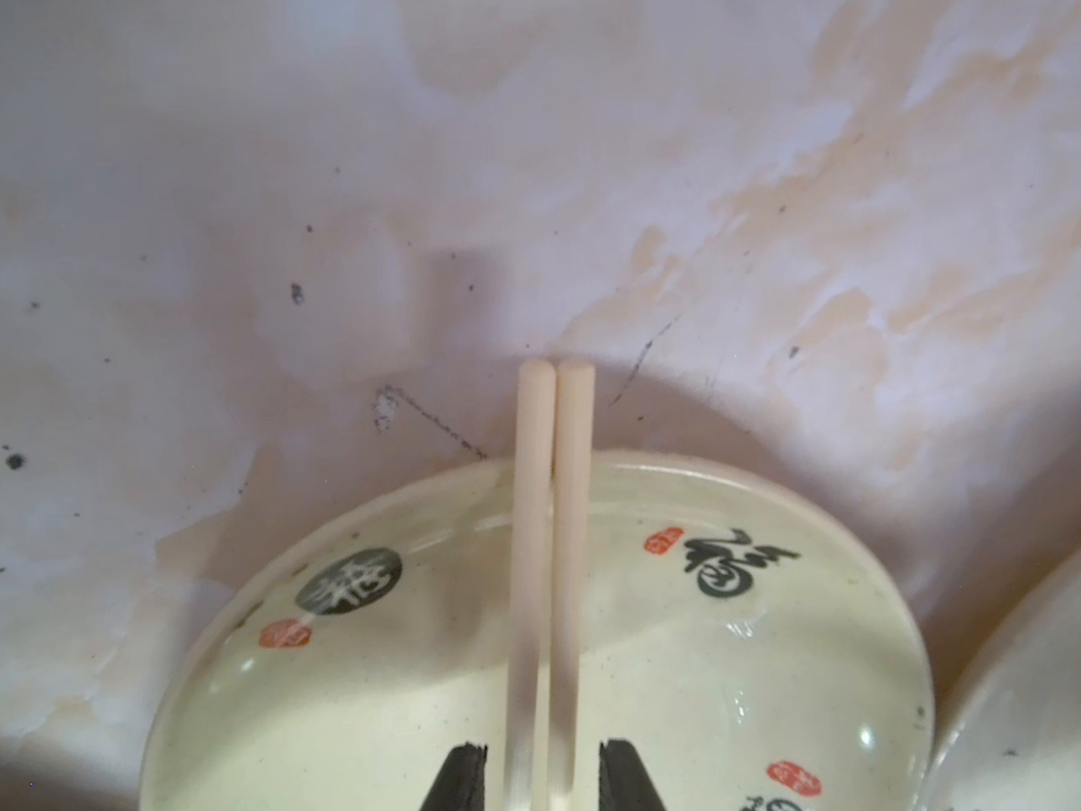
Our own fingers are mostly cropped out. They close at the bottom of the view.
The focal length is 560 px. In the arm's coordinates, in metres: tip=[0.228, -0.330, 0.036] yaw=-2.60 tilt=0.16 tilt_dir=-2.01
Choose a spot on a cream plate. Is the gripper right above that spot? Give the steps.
Cream plate: at (756, 657)
Spot straight below the gripper: (535, 779)
Offset right in the picture ≈ 0.050 m
Offset up in the picture ≈ 0.001 m
Picture right, in the arm's axes = (cos(yaw), sin(yaw)) = (cos(-2.60), sin(-2.60)) = (-0.857, -0.516)
Picture up, in the arm's axes = (-sin(yaw), cos(yaw)) = (0.516, -0.857)
Move = offset right · picture right + offset up · picture up = 0.050 · (-0.857, -0.516) + 0.001 · (0.516, -0.857) = (-0.042, -0.027) m
Target = tip + move = (0.228, -0.330) + (-0.042, -0.027) = (0.186, -0.357) m
Length of the move = √((-0.042)² + (-0.027)²) = 0.050 m
Lined up (within 0.02 m)? 0.050 ≥ 0.02, so no
